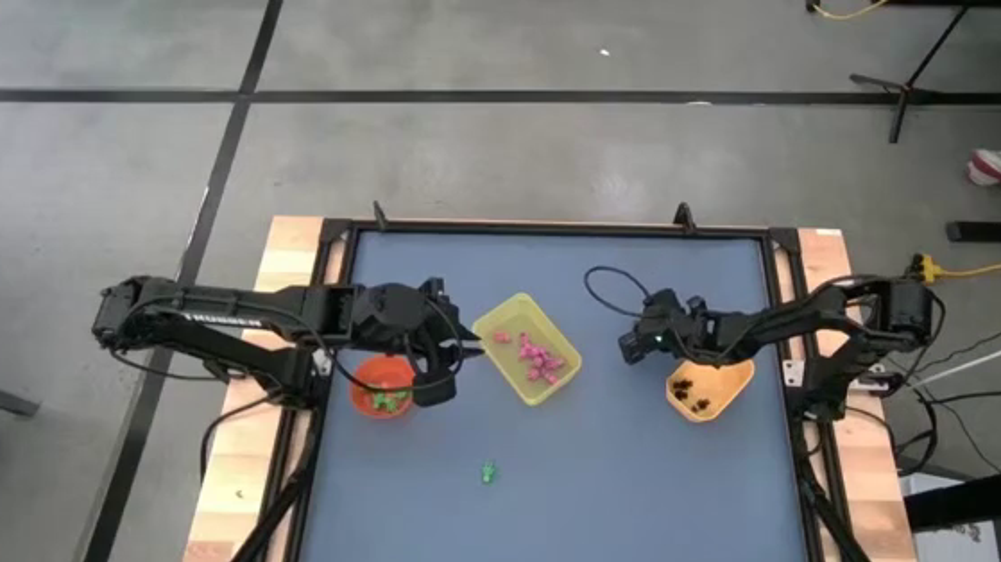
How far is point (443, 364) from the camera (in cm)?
80.8
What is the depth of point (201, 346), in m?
0.803
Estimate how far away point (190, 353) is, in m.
0.809
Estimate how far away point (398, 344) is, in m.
0.773
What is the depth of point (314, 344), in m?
0.721
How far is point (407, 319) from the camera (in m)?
0.699
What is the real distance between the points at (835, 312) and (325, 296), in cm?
64.4
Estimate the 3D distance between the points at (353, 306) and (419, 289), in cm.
14.9
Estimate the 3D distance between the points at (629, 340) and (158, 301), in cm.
69.8
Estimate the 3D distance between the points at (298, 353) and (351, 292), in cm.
25.7
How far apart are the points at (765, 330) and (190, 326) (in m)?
0.807
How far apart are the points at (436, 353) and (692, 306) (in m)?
0.485
